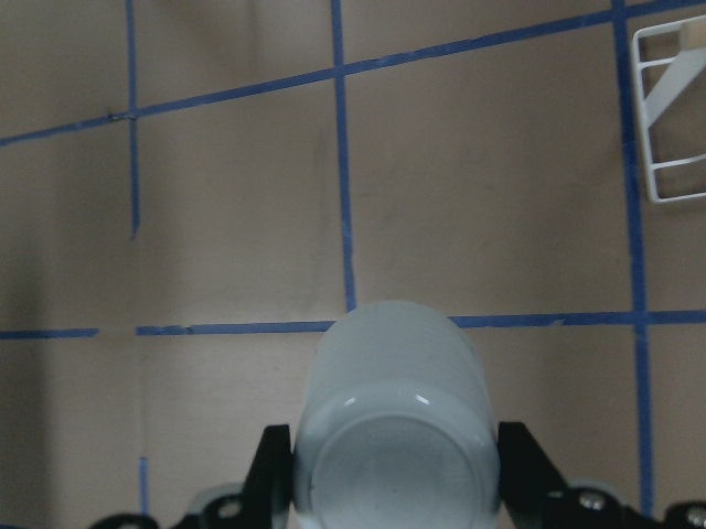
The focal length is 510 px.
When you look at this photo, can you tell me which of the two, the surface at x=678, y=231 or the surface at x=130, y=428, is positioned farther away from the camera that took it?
The surface at x=130, y=428.
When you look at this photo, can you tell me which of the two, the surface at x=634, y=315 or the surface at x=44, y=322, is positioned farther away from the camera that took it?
The surface at x=44, y=322.
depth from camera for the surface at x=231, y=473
Roughly 52.2 centimetres.
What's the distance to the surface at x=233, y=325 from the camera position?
Roughly 52.1 centimetres.
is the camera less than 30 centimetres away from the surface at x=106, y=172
No.
